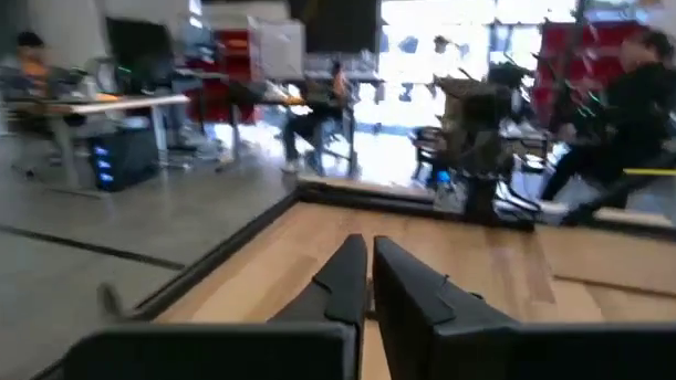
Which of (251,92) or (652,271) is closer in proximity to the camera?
(652,271)

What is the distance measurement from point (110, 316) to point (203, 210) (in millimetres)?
2923

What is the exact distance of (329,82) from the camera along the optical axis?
11.951ft

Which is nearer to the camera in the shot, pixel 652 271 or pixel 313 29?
pixel 652 271

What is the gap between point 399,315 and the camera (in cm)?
7.4

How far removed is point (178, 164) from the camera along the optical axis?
4.508 metres

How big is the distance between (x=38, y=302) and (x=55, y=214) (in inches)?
56.95

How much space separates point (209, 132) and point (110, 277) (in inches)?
109.66

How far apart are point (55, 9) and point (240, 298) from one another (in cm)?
489.8

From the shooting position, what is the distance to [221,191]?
3.593 m

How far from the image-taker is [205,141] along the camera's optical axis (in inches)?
184.71

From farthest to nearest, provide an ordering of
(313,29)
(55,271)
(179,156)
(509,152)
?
(179,156) > (313,29) > (55,271) > (509,152)

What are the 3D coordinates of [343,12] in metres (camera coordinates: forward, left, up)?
(3.391, -0.052, 1.683)

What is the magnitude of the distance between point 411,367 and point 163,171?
4710mm

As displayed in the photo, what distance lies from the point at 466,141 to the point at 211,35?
160.78 inches

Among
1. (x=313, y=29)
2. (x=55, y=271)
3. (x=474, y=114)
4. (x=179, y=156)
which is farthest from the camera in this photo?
(x=179, y=156)

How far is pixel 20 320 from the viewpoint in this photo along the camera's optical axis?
70.54 inches

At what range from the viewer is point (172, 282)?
46.4 centimetres

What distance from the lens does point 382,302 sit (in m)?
0.087

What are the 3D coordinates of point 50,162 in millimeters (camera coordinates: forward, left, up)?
(4184, 3396, 319)

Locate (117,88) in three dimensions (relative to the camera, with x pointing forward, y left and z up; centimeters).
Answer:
(386.7, 239.4, 110.0)

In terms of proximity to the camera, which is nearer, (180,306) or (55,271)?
(180,306)

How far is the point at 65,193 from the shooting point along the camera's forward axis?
357.1 centimetres
